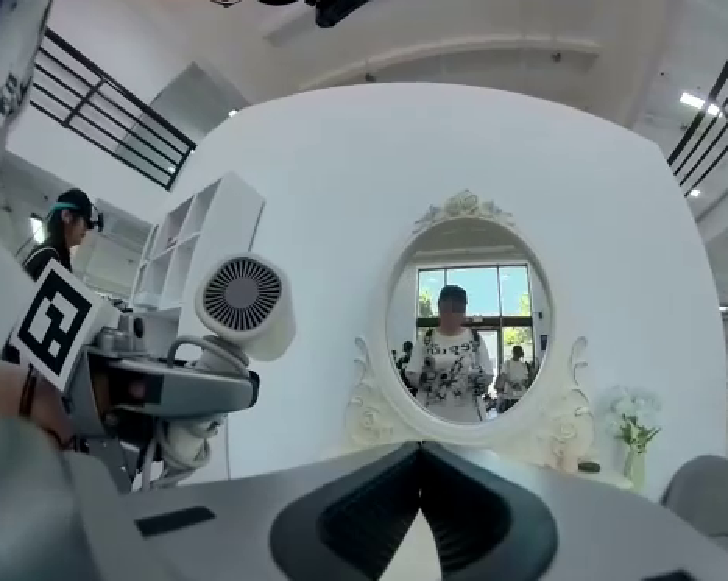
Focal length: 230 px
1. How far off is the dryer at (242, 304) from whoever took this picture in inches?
6.9 inches.
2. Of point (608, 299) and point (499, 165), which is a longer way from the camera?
Point (499, 165).
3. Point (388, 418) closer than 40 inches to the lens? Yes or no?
Yes.
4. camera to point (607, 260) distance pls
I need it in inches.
17.1 inches.
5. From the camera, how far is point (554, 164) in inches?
23.7 inches.
